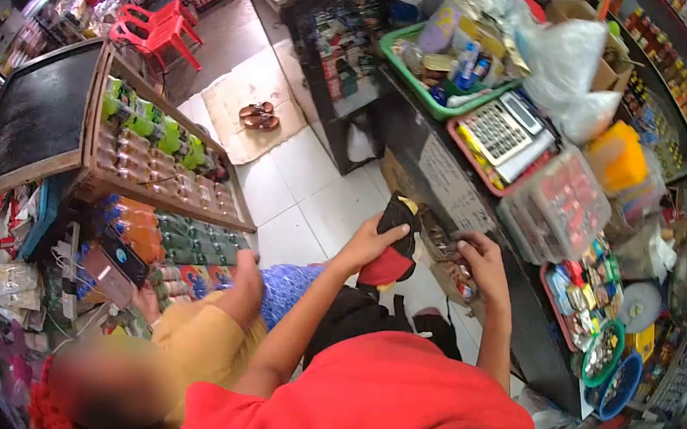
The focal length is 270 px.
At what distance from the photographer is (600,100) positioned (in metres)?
0.335

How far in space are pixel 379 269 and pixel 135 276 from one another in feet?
1.943

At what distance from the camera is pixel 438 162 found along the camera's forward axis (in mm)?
690

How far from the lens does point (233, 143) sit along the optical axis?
1.457m

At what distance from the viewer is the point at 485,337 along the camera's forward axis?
1.132 feet

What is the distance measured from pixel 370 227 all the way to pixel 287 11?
17.03 inches

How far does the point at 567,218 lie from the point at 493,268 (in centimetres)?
21.0

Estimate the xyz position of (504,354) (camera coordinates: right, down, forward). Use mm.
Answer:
(244, 222, 316)

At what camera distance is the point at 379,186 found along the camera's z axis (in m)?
1.375

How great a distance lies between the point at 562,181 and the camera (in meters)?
0.397

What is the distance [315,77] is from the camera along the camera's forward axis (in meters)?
0.611

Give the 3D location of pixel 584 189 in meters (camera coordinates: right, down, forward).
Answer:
(0.497, -0.041, 0.383)

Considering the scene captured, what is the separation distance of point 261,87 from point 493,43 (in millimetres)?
1478

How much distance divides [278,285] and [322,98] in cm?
50.6

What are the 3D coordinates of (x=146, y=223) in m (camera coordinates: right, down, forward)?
(-0.588, 0.038, 0.639)

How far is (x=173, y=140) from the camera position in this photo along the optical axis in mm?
983

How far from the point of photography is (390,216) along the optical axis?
425mm

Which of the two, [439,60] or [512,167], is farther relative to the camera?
[439,60]

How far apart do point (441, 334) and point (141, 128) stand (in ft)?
3.808
